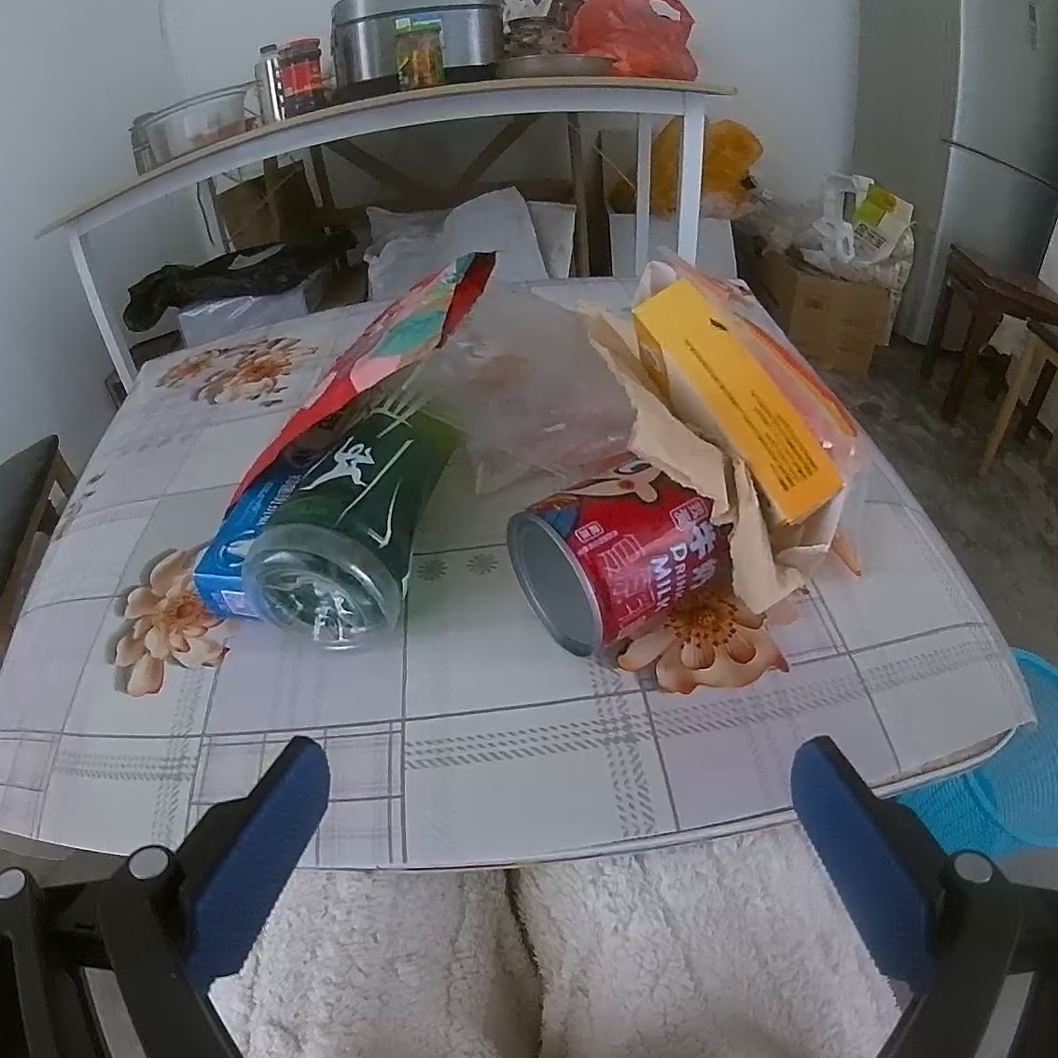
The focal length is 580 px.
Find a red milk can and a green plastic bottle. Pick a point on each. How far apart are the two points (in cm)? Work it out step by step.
Red milk can: at (629, 558), depth ≈ 20.8 cm
Green plastic bottle: at (349, 530), depth ≈ 21.4 cm
Gap in the image plane ≈ 10.8 cm
Depth gap = 21.4 - 20.8 = 0.6 cm
Total distance = √(gap in the image plane² + depth gap²) = √(10.8² + 0.6²) = 10.8 cm
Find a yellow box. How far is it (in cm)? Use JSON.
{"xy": [741, 409], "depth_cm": 21.7}
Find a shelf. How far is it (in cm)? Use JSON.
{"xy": [386, 119], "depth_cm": 59.5}
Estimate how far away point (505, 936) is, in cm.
23.0
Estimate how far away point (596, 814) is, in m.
0.199
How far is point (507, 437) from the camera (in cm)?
29.1
